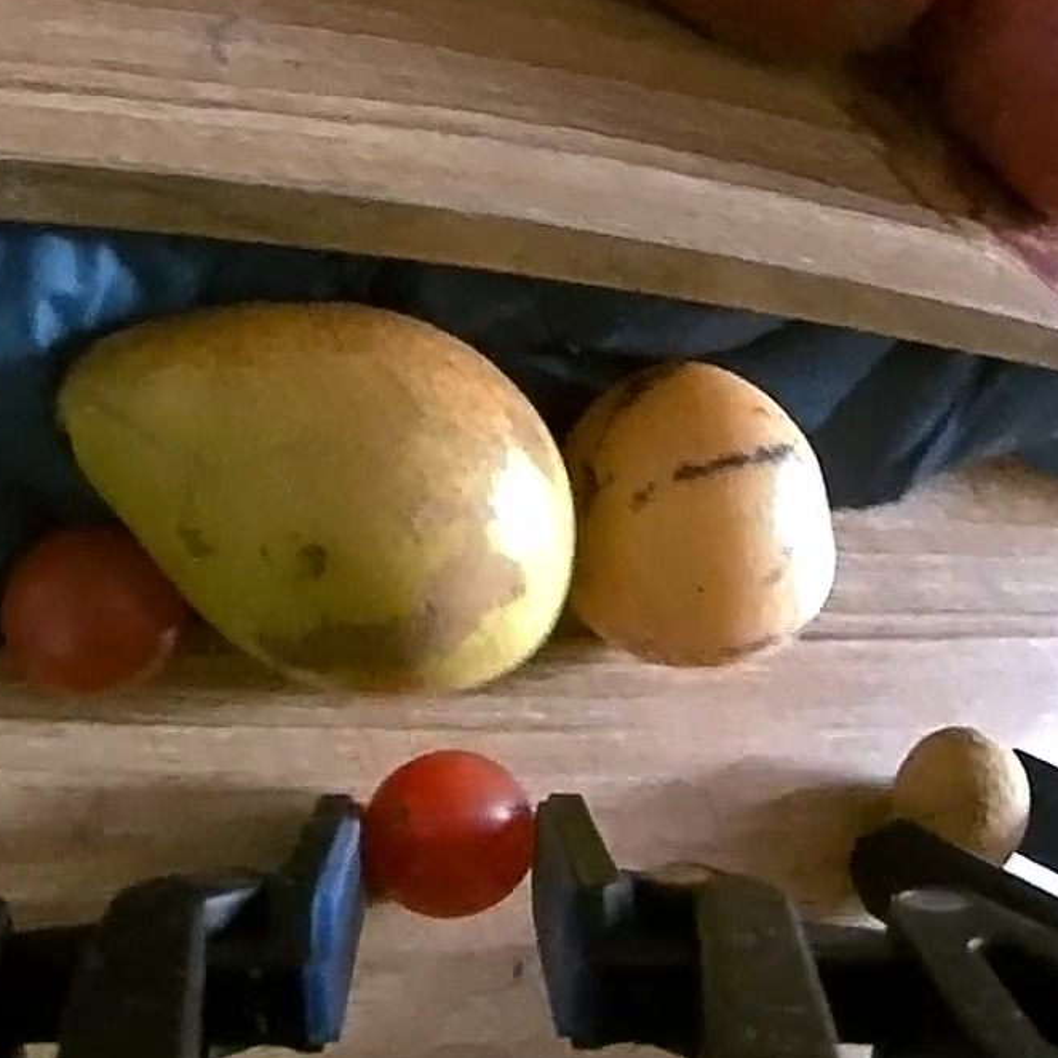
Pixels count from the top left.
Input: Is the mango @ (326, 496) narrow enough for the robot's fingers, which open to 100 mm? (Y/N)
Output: Y
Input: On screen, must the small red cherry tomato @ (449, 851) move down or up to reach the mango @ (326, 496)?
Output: up
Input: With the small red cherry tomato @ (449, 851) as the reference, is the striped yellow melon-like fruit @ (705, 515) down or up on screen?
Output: up
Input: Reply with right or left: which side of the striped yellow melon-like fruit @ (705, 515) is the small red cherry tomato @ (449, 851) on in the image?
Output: left
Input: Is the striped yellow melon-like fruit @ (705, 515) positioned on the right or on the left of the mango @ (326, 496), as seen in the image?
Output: right
